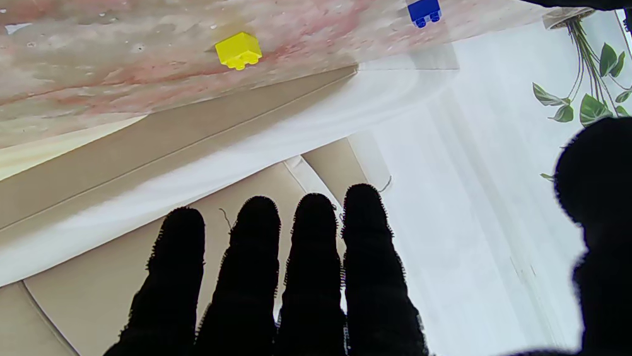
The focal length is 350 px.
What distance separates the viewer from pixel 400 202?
0.636 metres

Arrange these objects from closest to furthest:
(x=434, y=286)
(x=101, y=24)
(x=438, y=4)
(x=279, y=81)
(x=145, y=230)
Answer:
(x=101, y=24) < (x=438, y=4) < (x=145, y=230) < (x=279, y=81) < (x=434, y=286)

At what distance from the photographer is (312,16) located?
32.3 cm

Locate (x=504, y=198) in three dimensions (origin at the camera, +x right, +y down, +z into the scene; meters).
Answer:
(0.388, 0.042, 0.720)

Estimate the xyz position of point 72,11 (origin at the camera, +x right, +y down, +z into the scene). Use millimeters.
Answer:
(-146, -99, 197)

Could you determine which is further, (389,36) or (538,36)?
(538,36)

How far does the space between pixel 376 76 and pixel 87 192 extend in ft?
1.658

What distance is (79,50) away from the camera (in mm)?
246

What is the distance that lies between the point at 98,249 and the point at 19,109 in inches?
8.41

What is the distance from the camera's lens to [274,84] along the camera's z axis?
55.7cm

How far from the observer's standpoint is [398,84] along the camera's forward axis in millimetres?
659

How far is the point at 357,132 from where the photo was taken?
0.622 meters

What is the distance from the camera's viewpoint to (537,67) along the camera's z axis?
78.2cm

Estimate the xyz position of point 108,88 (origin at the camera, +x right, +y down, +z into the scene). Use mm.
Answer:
(-210, -90, 338)

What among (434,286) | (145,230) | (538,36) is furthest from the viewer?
(538,36)

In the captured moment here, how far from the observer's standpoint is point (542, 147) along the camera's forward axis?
0.768m

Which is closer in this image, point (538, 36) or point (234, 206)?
point (234, 206)

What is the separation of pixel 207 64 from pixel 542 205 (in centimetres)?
74.2

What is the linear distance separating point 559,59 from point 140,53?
907 millimetres

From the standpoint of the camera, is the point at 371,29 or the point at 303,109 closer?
the point at 371,29

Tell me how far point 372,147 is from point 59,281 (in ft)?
1.671

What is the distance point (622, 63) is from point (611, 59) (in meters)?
0.043

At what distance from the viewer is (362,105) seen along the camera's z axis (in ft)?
2.052
